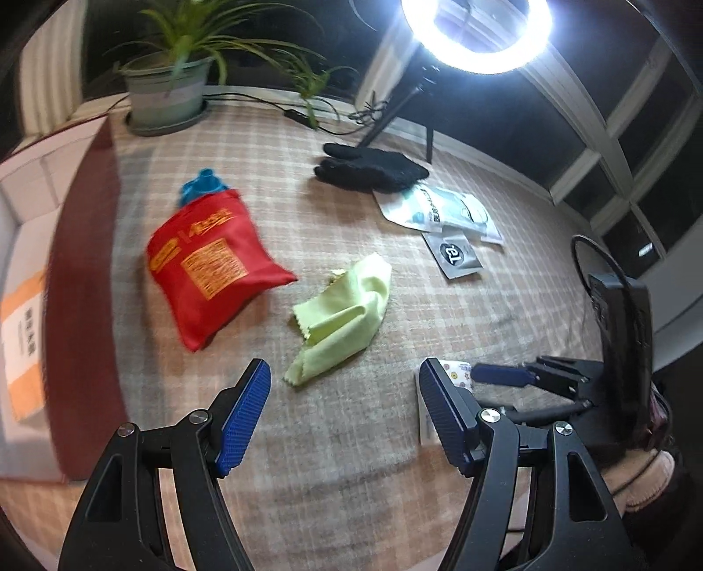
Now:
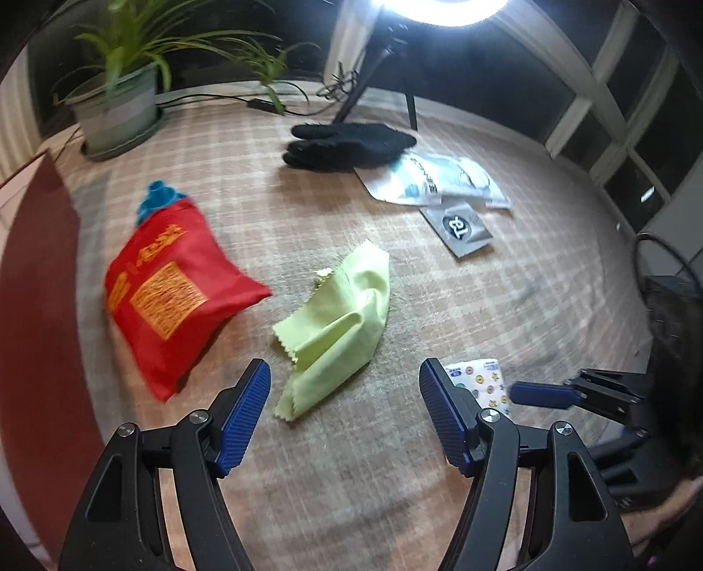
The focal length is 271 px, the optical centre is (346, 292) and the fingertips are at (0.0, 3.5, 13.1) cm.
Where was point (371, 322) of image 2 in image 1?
[372, 316]
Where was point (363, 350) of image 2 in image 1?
[363, 337]
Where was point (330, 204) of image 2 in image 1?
[348, 218]
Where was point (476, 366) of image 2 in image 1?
[452, 364]
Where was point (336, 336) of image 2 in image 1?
[343, 322]
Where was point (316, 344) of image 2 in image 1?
[326, 326]
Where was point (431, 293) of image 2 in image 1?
[422, 304]
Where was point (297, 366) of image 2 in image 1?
[308, 342]
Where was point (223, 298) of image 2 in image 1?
[260, 275]
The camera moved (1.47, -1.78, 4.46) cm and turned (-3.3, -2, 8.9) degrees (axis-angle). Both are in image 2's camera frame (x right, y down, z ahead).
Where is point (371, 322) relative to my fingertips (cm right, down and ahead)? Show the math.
Match in image 1: (372, 316)
Lens distortion: small
With the camera's turn undone = (372, 316) rotated by (3.3, 2, -8.9) degrees = (384, 295)
Shift in y = 295 − 322 = -27 px
Pixels from centre = 295 − 292 = 3 px
Depth = (focal length × move down − pixels from centre × move ahead) ÷ shift = (271 × (-1.78) − 3 × 4.46) ÷ (-27) = (-482.38 − 13.38) ÷ (-27) = -495.76 ÷ (-27) = 18.4 cm
Right of the camera = (x − centre x) × depth ÷ focal length = (371 − 346) × 18.4 ÷ 271 = 1.7 cm
Down from the camera = (y − centre y) × depth ÷ focal length = (322 − 292) × 18.4 ÷ 271 = 2.0 cm
From the fingertips = (right, down, depth) − fingertips = (1.7, 2.0, 18.4) − (0.0, 3.5, 13.1) = (1.7, -1.5, 5.3) cm
Between the fingers? no
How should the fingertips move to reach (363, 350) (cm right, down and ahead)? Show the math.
Match in image 1: (363, 337)
Lens distortion: small
With the camera's turn undone = (363, 337) rotated by (3.3, 2, -8.9) degrees = (378, 317)
Shift in y = 317 − 350 = -33 px
Pixels from centre = 317 − 292 = 25 px
Depth = (focal length × move down − pixels from centre × move ahead) ÷ shift = (271 × (-1.78) − 25 × 4.46) ÷ (-33) = (-482.38 − 111.5) ÷ (-33) = -593.88 ÷ (-33) = 18.0 cm
Right of the camera ≈ 1.2 cm
Down from the camera ≈ 4.0 cm
From the fingertips = (right, down, depth) − fingertips = (1.2, 4.0, 18.0) − (0.0, 3.5, 13.1) = (1.2, 0.5, 4.9) cm
Between the fingers? no
